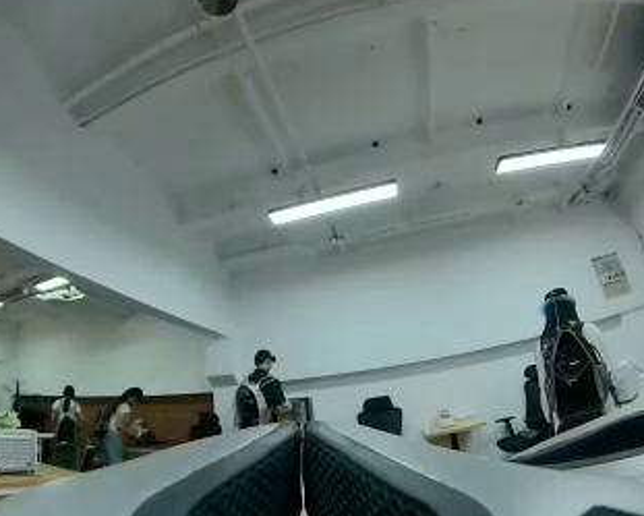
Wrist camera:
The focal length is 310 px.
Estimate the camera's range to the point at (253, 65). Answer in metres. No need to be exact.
2.06 metres

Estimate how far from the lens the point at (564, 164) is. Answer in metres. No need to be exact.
3.14 metres

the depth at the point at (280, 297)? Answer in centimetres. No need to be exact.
396 centimetres

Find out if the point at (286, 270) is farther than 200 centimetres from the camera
Yes

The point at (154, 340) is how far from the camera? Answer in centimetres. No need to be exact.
410 centimetres

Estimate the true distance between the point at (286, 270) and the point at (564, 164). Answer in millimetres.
3645 millimetres

